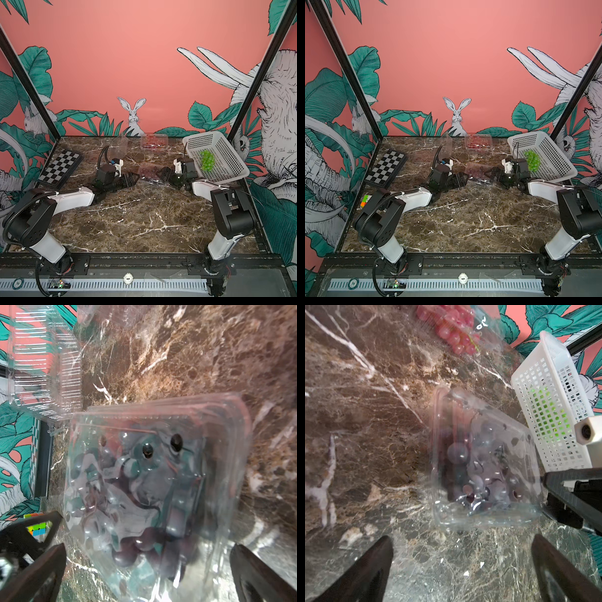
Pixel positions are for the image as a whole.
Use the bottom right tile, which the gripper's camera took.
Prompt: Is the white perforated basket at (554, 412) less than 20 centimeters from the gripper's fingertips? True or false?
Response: false

